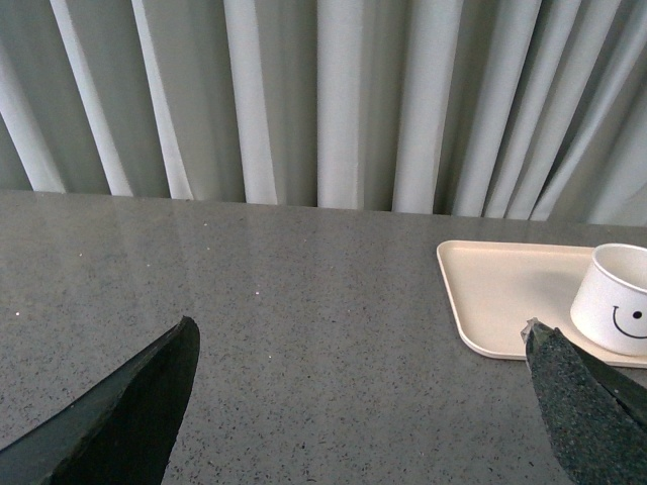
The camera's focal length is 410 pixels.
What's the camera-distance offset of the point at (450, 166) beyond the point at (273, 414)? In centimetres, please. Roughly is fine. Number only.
33
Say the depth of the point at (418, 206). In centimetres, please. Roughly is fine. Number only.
68
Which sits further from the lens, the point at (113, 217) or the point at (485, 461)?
point at (113, 217)
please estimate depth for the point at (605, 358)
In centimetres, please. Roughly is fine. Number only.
41
